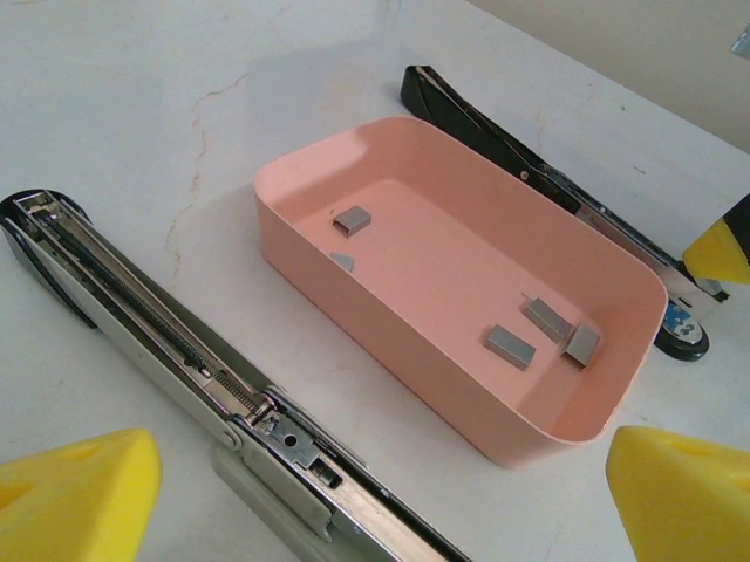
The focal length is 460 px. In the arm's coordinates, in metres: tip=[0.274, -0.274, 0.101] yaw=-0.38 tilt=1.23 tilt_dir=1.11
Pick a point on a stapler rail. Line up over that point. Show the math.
Stapler rail: at (311, 488)
Spot straight below the gripper: (330, 545)
Offset right in the image ≈ -0.008 m
Offset up in the image ≈ 0.013 m
Image right, in the arm's axes = (cos(yaw), sin(yaw)) = (cos(-0.38), sin(-0.38)) = (0.929, -0.371)
Image up, in the arm's axes = (-sin(yaw), cos(yaw)) = (0.371, 0.929)
Move = offset right × image right + offset up × image up = -0.008 × (0.929, -0.371) + 0.013 × (0.371, 0.929) = (-0.003, 0.015) m
Goal = tip + move = (0.274, -0.274) + (-0.003, 0.015) = (0.271, -0.259) m
Distance to move = √((-0.003)² + 0.015²) = 0.015 m
Lined up before moving (within 0.02 m)? 0.015 < 0.02, so yes
